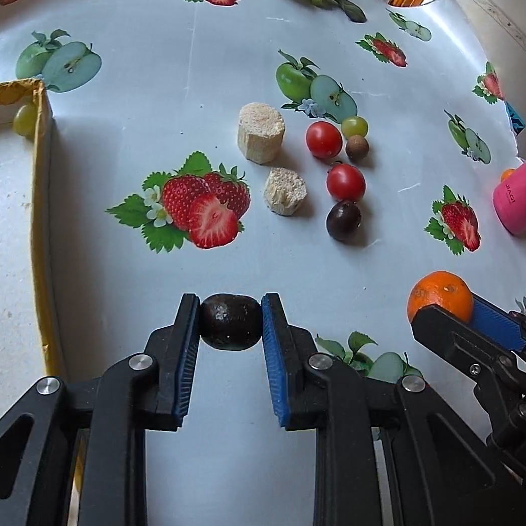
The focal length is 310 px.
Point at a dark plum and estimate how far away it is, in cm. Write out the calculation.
Pixel: (343, 220)
Opposite edges: (332, 238), (355, 202)
Size in the image = √((355 - 332)² + (238 - 202)²) = 43 px
True size ≈ 3.0 cm
Depth = focal length · true size / size in the image = 310 · 3.0 / 43 = 21.6 cm
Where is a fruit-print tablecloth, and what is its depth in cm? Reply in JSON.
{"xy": [164, 19], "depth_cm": 25.8}
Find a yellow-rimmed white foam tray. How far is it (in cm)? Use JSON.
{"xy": [41, 215], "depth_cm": 15.4}
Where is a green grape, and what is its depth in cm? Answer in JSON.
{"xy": [24, 120], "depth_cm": 18.2}
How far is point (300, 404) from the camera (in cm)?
6.6
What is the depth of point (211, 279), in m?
0.19
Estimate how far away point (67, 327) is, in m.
0.15
